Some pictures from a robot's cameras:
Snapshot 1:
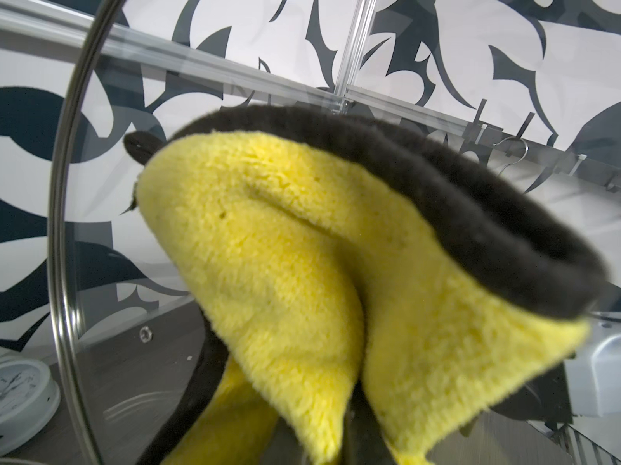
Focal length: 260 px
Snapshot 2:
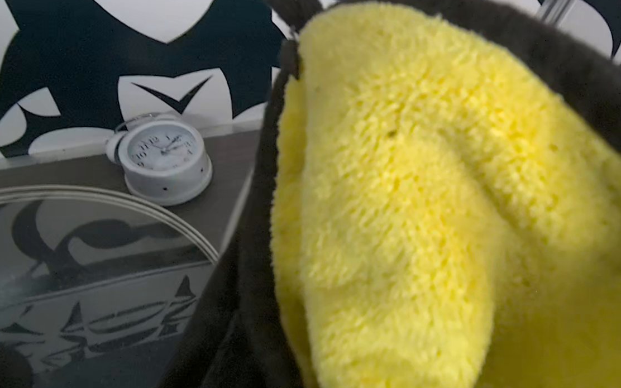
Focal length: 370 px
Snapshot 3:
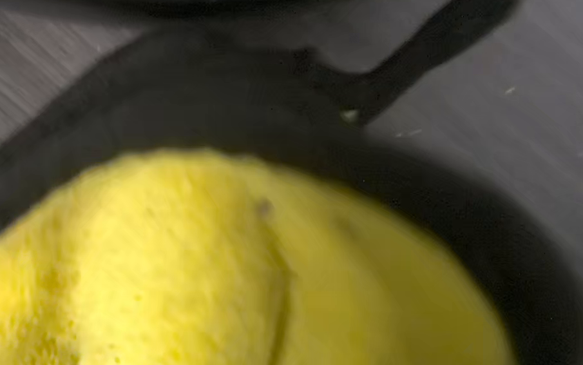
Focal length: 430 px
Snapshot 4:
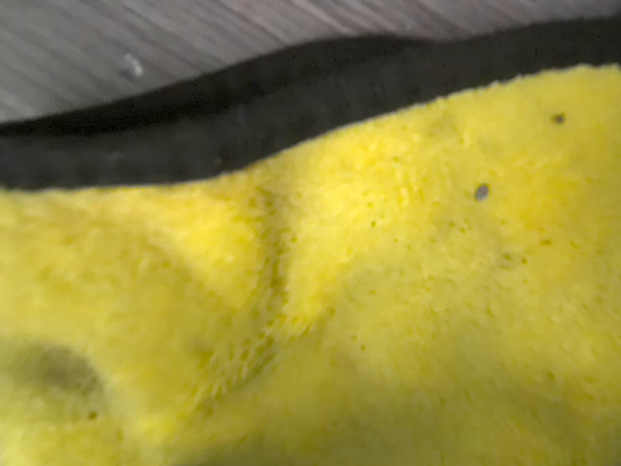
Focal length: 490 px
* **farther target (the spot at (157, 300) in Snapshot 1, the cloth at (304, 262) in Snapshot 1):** spot at (157, 300) in Snapshot 1
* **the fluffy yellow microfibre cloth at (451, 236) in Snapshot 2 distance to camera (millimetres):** 58
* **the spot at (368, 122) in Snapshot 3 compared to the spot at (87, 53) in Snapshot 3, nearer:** spot at (87, 53) in Snapshot 3
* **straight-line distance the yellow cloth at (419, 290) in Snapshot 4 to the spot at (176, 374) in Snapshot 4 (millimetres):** 43
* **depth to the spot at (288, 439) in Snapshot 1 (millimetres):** 63
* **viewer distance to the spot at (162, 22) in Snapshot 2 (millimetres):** 429
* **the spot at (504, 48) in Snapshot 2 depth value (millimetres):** 56
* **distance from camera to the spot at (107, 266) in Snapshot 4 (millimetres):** 91
